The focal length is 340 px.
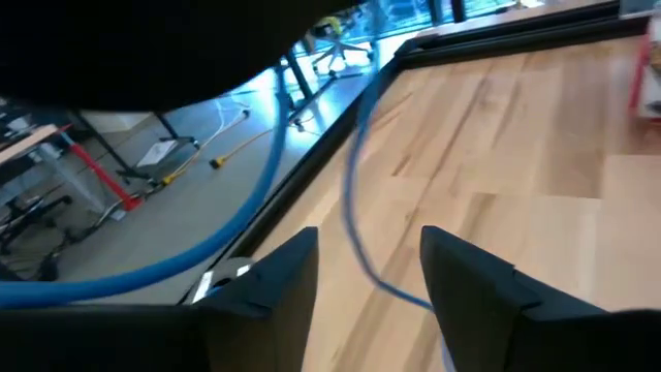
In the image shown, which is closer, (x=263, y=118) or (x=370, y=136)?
(x=370, y=136)

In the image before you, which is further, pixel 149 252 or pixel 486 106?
pixel 149 252

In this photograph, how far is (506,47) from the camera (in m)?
0.46

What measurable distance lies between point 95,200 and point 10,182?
0.53m

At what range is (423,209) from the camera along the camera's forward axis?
0.983ft

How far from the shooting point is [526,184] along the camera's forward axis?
277 millimetres

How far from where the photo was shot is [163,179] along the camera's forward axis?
2849 millimetres

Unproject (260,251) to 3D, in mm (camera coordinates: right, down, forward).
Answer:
(-74, 63, 339)

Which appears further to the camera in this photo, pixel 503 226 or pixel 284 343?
pixel 503 226

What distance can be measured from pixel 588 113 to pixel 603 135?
0.131ft

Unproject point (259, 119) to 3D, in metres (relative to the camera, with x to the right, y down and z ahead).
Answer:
(-0.697, -0.663, 3.163)

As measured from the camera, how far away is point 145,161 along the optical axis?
3.06 meters

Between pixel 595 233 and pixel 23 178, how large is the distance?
3474mm

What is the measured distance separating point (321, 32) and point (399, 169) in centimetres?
323.2

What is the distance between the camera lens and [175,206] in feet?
7.89

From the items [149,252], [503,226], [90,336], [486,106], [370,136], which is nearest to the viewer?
[90,336]

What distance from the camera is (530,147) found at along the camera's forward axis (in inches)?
12.14

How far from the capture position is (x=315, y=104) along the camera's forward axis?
2.94 meters

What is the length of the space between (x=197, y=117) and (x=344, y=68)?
1867 millimetres

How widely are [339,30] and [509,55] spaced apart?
3.08 metres

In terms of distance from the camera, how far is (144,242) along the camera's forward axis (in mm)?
2162

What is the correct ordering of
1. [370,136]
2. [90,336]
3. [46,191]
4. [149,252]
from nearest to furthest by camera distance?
[90,336] < [370,136] < [149,252] < [46,191]

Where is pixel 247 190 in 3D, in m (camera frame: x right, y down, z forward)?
(-0.564, 0.008, 2.193)
